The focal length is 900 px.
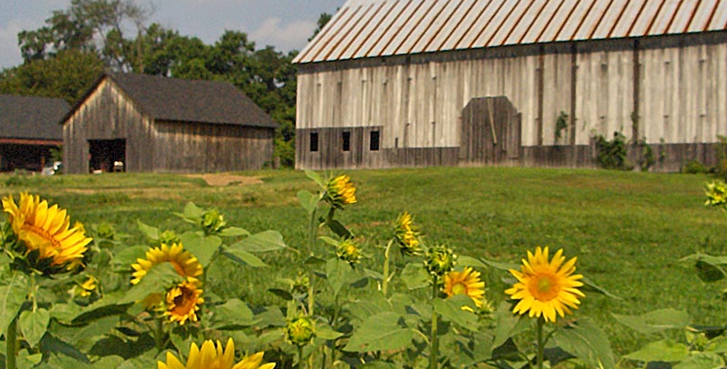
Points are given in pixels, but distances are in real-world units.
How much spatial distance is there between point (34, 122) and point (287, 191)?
37188mm

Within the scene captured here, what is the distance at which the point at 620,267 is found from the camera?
901cm

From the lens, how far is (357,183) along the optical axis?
68.3ft

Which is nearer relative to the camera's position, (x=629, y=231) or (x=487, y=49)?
(x=629, y=231)

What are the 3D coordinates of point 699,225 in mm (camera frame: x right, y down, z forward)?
(4544, 555, 12238)

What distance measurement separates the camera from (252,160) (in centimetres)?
4191

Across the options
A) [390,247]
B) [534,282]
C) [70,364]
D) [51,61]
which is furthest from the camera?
[51,61]

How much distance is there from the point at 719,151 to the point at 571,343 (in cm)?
2309

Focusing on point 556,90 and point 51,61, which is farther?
point 51,61

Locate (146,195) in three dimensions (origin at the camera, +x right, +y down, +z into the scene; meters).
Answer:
(-4.47, 0.22, 18.57)

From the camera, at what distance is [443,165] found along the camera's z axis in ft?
90.0

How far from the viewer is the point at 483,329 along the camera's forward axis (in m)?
2.62

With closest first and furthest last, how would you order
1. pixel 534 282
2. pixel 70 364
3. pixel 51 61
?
pixel 70 364 → pixel 534 282 → pixel 51 61

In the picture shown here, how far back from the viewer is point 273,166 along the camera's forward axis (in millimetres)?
42533

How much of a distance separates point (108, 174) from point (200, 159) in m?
10.3

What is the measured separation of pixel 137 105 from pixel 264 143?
6.75 meters

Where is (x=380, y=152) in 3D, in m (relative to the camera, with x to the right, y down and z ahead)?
(0.52, -1.00, 28.58)

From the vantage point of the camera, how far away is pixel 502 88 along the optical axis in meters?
26.3

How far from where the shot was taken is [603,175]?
20667 mm

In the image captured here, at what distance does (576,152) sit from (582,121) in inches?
34.7

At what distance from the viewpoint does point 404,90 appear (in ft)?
91.3

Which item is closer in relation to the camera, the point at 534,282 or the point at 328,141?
the point at 534,282

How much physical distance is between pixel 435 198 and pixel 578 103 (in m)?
10.5
